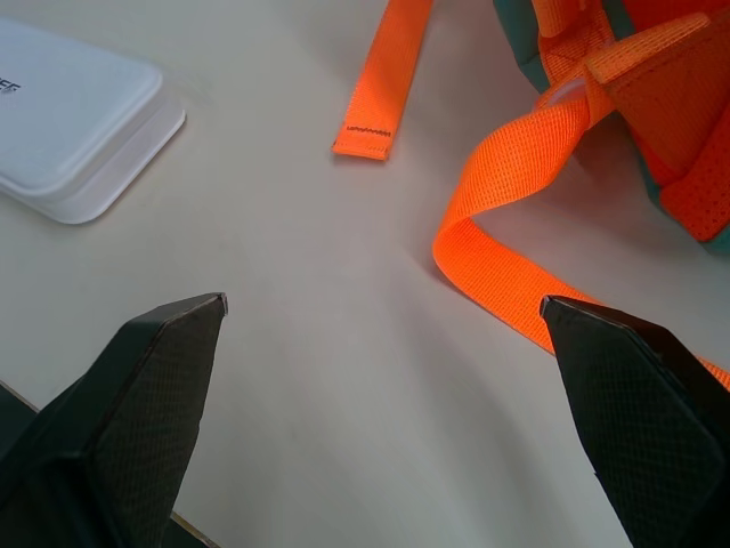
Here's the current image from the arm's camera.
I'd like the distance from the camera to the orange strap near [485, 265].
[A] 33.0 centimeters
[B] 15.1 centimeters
B
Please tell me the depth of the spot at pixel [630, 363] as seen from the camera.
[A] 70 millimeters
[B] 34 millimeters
A
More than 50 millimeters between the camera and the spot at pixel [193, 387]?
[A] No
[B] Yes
B
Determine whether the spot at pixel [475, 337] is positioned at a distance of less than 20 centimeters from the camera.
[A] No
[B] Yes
B
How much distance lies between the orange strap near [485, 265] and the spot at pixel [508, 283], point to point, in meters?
0.010 meters.
